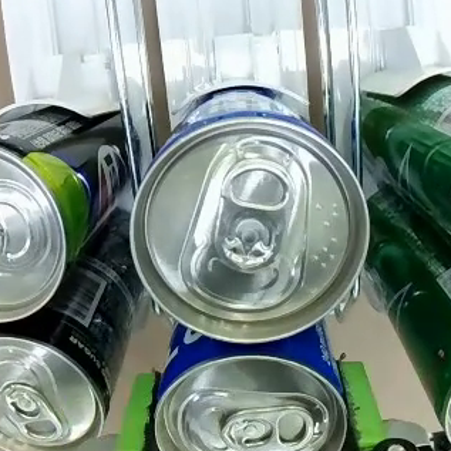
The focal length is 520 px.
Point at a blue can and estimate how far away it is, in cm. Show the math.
Location: (251, 417)
Opposite edges: (156, 411), (344, 407)
Span in pixels = √((344 − 156)² + (411 − 407)²) = 188 px
Real span ≈ 4.6 cm
Depth = focal length × real span / span in pixels = 520 × 4.6 / 188 = 12.7 cm
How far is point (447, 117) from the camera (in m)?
0.132
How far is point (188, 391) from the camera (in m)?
0.121
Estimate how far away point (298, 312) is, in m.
0.115
